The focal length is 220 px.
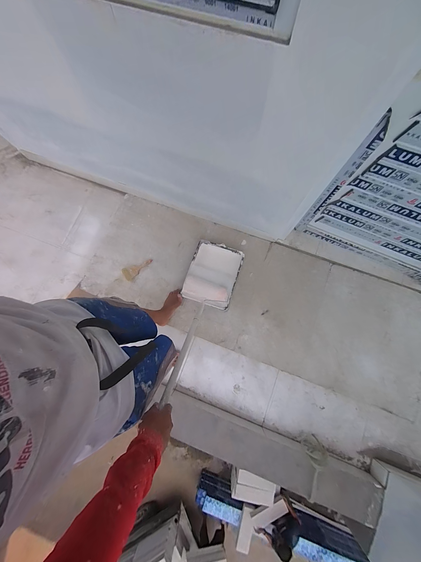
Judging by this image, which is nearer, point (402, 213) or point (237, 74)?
point (237, 74)

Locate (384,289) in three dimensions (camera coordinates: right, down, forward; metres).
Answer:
(0.991, 0.047, 1.228)

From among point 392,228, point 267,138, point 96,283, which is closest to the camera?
point 267,138

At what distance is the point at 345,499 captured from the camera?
3.294 feet

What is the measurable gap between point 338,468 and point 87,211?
204.6 cm

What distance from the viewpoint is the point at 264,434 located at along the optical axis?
42.11 inches

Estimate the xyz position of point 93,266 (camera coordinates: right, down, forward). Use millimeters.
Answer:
(-730, -92, 1337)

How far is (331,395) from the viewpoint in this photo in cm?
114.8

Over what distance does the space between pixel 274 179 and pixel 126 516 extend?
98.0 centimetres

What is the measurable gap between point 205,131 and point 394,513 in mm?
1849

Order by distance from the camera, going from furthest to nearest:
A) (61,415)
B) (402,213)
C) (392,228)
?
(392,228), (402,213), (61,415)

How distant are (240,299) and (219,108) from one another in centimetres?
88.3

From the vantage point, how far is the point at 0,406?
21.4 centimetres

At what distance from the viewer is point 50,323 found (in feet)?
1.138

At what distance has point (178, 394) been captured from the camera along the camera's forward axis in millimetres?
1159

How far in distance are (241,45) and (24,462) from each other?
81.4cm

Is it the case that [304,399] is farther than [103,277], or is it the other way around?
[103,277]

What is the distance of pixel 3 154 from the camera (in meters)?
1.523

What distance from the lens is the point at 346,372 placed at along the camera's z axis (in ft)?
3.816

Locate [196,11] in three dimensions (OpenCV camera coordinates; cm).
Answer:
(-3.0, -57.4, 45.9)

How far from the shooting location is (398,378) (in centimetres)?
117.8

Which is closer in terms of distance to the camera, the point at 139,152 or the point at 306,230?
the point at 139,152

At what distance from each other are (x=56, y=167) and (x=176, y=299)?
129.6 centimetres
